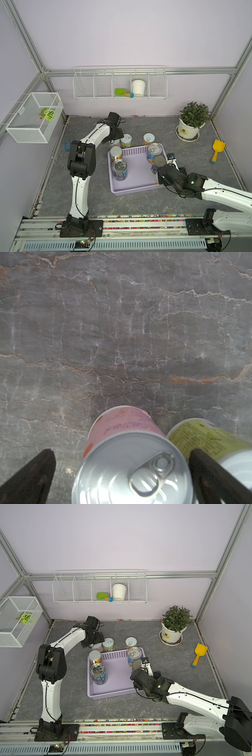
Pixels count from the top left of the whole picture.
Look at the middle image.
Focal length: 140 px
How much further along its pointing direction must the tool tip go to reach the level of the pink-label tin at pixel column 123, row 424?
0.9 centimeters.
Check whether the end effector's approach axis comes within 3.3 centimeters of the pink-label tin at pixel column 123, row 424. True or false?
True.
